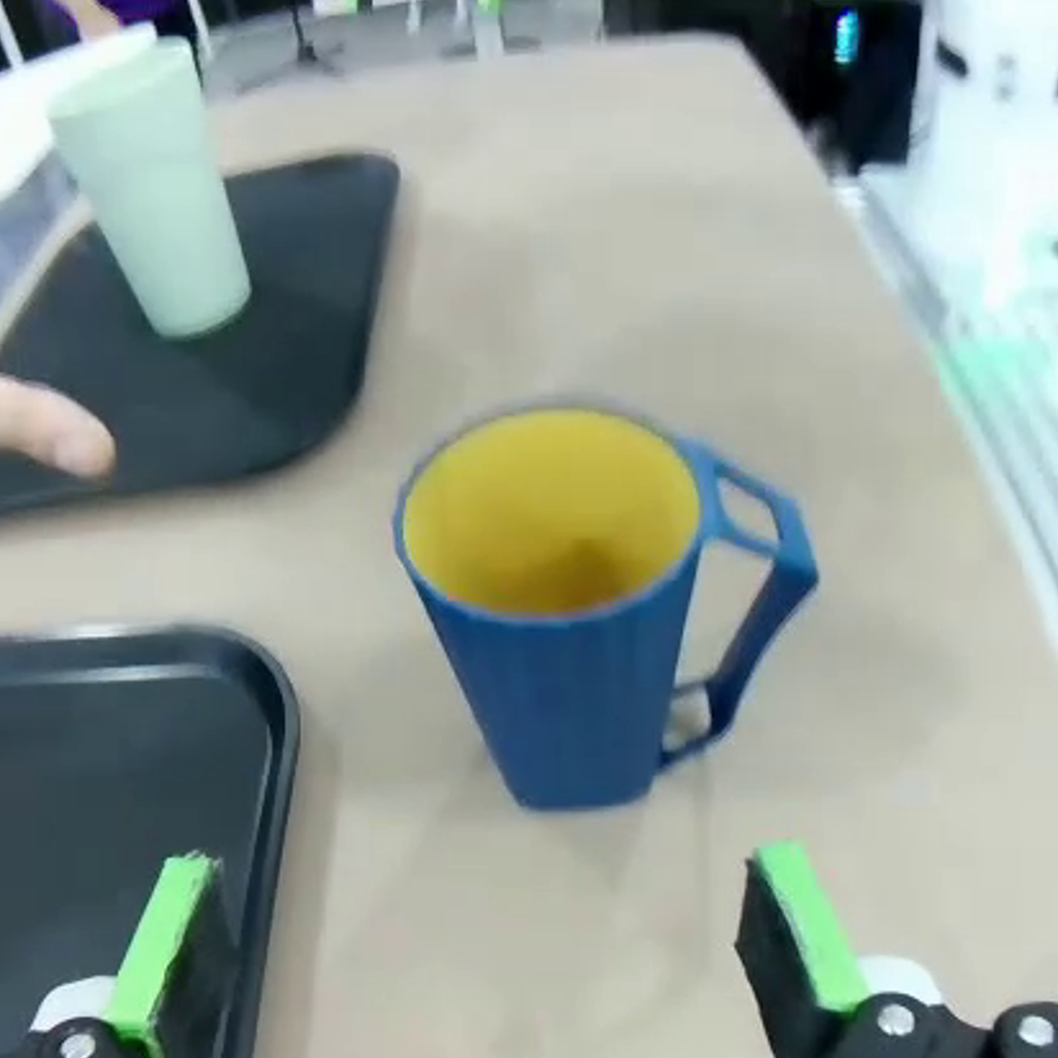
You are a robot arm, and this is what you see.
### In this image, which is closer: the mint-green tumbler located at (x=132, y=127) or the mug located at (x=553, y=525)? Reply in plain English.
For the mint-green tumbler located at (x=132, y=127) versus the mug located at (x=553, y=525), closer to the camera is the mug.

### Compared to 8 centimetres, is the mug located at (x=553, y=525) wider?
Yes.

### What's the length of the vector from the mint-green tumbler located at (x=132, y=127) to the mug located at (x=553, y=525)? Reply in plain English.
The vector from the mint-green tumbler located at (x=132, y=127) to the mug located at (x=553, y=525) has a length of 328 millimetres.

